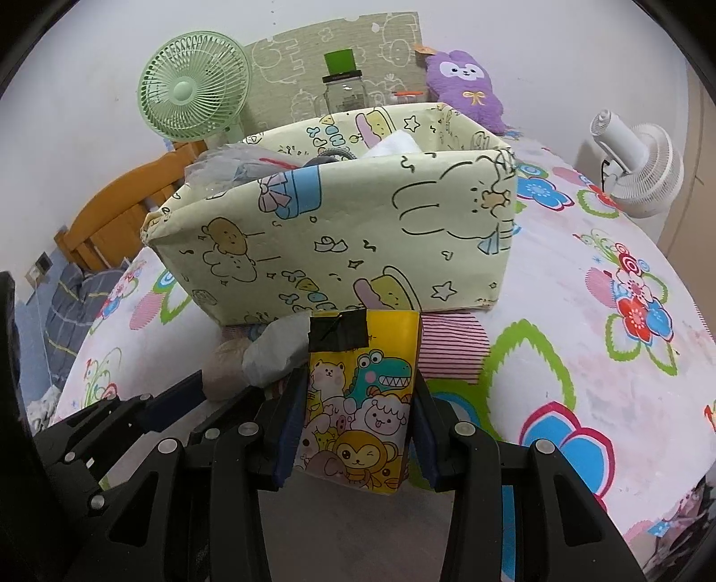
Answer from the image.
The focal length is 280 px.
whats closer to the camera the box at <358, 233> or the point at <561, 244>
Answer:
the box at <358, 233>
Work out how far the roll at <269, 354> is from the camera's viewpoint.
Answer:
5.7 in
Need the farther of the purple plush at <466, 85> and the point at <449, 202> from the camera.
Answer:
the purple plush at <466, 85>
I want to know how far the yellow cartoon packet at <358, 403> is from the camera.
Answer:
4.0 in
Judging by depth only, is the point at <462, 374> nearer to the viewer than the point at <400, 502>?
Answer:
no
How far is the point at <458, 250> from where the picture was taken?
Answer:
4.8 in
Please report the distance between the lens and the point at <586, 380>.
Answer:
4.3 in
How far is it from the roll at <269, 354> over to the box at <358, 233>?
Answer:
3.2 in
